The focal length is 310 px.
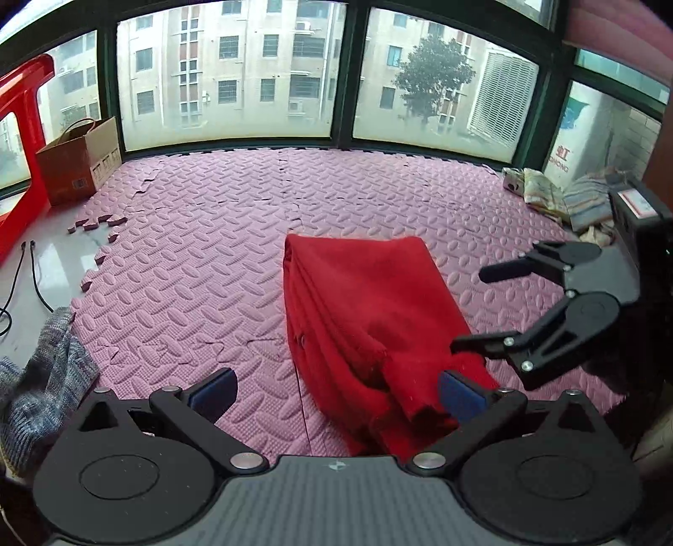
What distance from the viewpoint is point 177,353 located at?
25.6 centimetres

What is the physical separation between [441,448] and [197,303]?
11.70 inches

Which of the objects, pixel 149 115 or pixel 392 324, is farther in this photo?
pixel 149 115

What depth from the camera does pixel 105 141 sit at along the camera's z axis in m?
0.497

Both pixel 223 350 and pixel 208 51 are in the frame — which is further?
pixel 208 51

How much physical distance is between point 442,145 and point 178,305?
833mm

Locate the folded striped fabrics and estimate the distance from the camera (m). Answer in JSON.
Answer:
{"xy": [560, 198], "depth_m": 0.626}

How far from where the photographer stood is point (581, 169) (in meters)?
0.846

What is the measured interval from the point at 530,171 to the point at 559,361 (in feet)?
2.428

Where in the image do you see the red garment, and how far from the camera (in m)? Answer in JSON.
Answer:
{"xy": [370, 319], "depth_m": 0.224}

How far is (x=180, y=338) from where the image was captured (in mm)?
270

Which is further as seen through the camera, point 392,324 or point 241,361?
point 241,361

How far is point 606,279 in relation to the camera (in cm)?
16.4

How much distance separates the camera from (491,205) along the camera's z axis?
23.18 inches

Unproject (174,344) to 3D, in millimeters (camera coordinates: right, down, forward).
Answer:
(-154, 46, 263)

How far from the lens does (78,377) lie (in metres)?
0.194

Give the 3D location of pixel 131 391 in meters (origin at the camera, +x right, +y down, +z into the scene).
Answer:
(-0.179, 0.084, 0.218)

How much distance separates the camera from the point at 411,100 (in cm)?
70.2

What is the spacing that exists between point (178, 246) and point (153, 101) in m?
0.524
